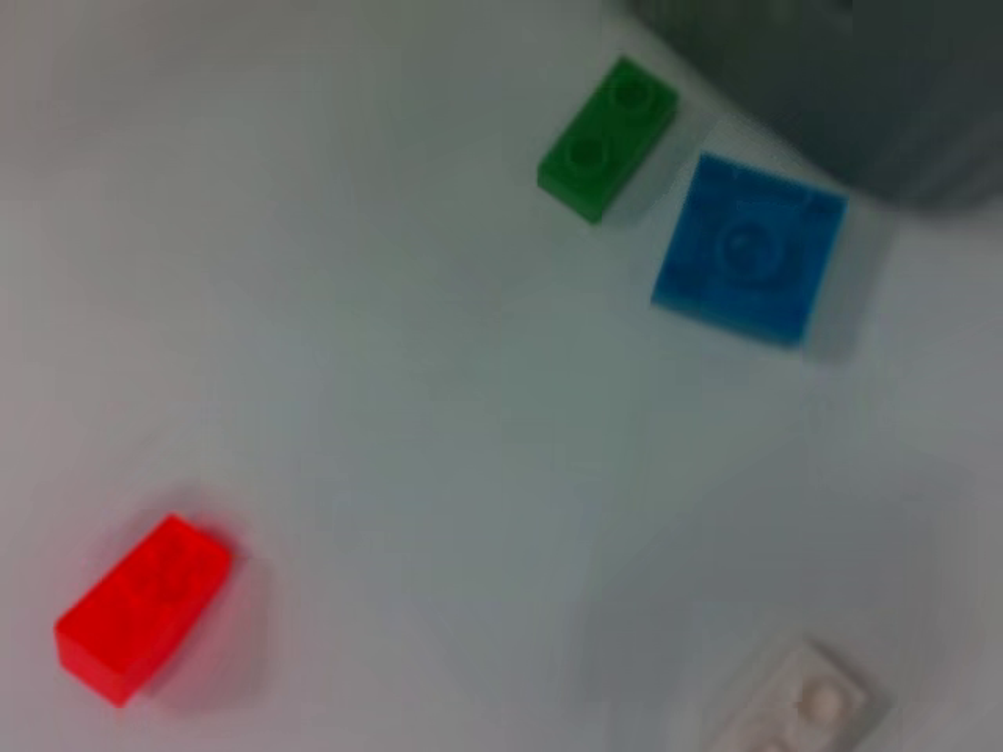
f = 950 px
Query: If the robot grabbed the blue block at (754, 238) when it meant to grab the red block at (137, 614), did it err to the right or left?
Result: Right.
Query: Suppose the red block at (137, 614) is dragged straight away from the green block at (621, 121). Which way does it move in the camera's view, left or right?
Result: Left.
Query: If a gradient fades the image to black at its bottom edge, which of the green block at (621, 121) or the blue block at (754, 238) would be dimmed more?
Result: The blue block.
